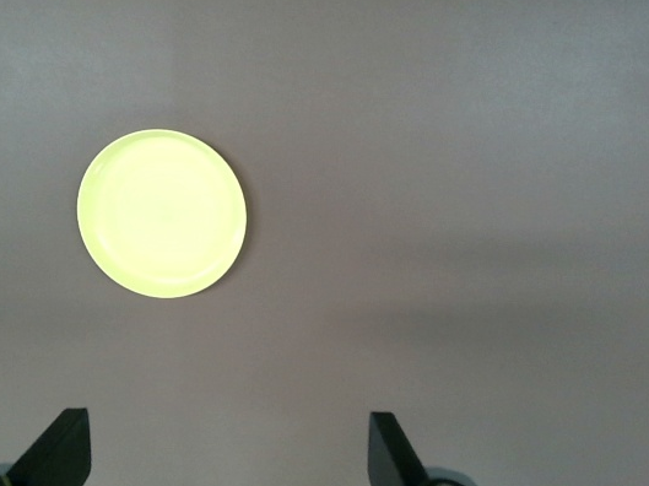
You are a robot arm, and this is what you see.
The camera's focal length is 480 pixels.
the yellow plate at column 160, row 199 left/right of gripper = left
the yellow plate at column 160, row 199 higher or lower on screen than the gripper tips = higher
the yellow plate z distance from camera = 52.5 cm
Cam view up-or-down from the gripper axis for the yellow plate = up
